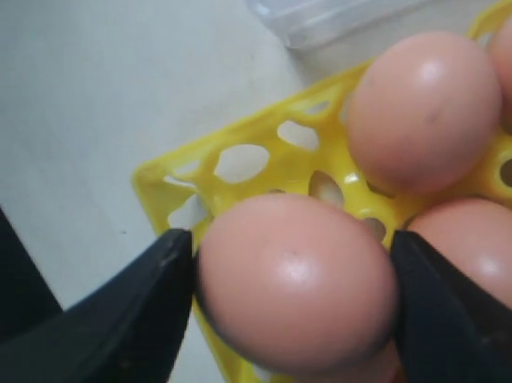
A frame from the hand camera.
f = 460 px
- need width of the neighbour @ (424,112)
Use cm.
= 4.0
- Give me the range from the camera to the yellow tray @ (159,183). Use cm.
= 17.7
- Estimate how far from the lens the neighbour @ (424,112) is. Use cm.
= 12.1
